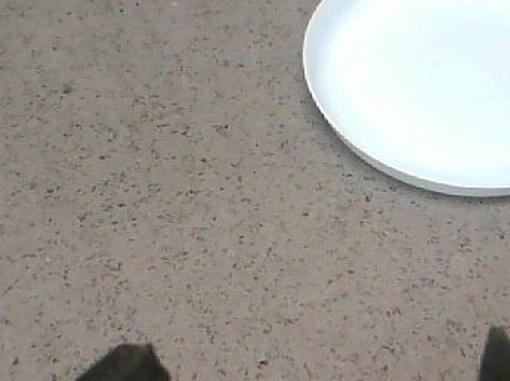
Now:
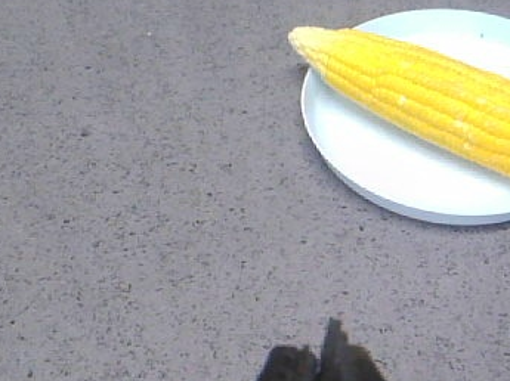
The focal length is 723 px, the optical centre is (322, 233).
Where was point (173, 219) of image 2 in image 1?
[165, 188]
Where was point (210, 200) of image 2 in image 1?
[205, 166]
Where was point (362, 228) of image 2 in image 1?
[369, 198]
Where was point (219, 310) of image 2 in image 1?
[216, 291]
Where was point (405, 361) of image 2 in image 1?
[414, 347]
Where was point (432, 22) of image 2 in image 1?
out of view
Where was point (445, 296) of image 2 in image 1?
[457, 275]
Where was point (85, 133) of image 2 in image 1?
[67, 90]
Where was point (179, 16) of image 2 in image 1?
out of view
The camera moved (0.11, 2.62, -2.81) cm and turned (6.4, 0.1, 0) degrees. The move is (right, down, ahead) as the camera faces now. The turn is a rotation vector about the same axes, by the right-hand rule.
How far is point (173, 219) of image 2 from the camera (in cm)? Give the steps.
Match in image 1: (165, 188)
Lens distortion: small
Without the rotation = (165, 188) rotated by (-6.4, -0.1, 0) degrees = (164, 269)
Parallax in y = 269 - 219 = 50 px
Pixels from centre = 269 - 233 = 36 px
Depth = (focal length · move down - pixels from centre · move ahead) / parallax = (723 · 2.62 - 36 · (-2.81)) / 50 = (1894.26 - (-101.16)) / 50 = 1995.42 / 50 = 39.9 cm
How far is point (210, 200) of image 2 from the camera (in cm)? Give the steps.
Match in image 1: (205, 166)
Lens distortion: small
Without the rotation = (205, 166) rotated by (-6.4, -0.1, 0) degrees = (204, 247)
Parallax in y = 247 - 200 = 47 px
Pixels from centre = 247 - 233 = 14 px
Depth = (focal length · move down - pixels from centre · move ahead) / parallax = (723 · 2.62 - 14 · (-2.81)) / 47 = (1894.26 - (-39.34)) / 47 = 1933.6 / 47 = 41.1 cm
